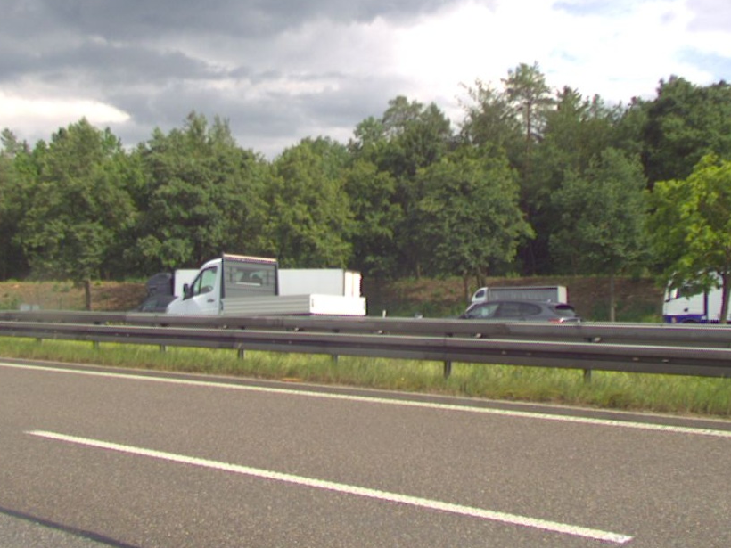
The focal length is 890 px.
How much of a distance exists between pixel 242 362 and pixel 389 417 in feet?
16.7

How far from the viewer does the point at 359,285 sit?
2152 centimetres

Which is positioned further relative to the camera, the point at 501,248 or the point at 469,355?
the point at 501,248

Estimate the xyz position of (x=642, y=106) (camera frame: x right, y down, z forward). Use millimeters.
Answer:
(23337, -13827, 77983)

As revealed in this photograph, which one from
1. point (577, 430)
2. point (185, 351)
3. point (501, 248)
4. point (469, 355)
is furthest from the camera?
point (501, 248)

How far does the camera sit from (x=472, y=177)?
6444 centimetres

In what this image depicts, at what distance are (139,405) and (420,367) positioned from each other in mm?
5445

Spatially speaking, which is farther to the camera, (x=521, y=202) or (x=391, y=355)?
(x=521, y=202)

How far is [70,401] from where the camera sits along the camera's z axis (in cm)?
1131

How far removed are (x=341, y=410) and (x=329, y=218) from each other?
5727cm

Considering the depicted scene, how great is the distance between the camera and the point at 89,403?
36.1 ft

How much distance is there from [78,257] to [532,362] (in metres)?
65.5

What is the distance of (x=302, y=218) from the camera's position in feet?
214

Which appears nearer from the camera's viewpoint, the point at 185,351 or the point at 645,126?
the point at 185,351

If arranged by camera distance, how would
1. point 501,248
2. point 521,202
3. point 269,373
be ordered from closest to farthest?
point 269,373 → point 501,248 → point 521,202

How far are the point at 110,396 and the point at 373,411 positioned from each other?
3.90 m

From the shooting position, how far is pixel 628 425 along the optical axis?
909 cm

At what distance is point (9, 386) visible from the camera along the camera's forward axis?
42.6 ft

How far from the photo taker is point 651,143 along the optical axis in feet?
219

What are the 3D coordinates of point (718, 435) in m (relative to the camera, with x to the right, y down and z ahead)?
(3.35, 1.50, 8.83)

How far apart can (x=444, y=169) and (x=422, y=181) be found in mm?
1842

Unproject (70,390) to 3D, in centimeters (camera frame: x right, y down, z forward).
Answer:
(-422, 163, 1240)

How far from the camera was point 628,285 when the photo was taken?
69081mm
